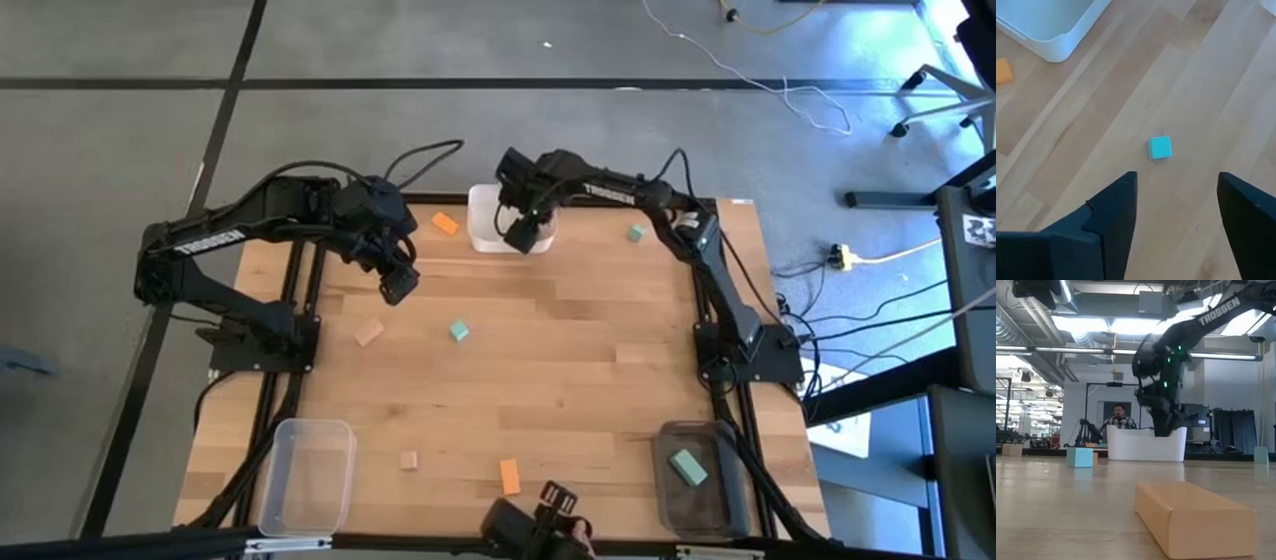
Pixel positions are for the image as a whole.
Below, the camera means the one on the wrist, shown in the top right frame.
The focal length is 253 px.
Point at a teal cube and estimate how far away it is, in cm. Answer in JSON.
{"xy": [1160, 146], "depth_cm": 37.6}
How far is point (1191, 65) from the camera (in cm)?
43.1
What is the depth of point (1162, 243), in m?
0.383
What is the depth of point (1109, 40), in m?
0.411
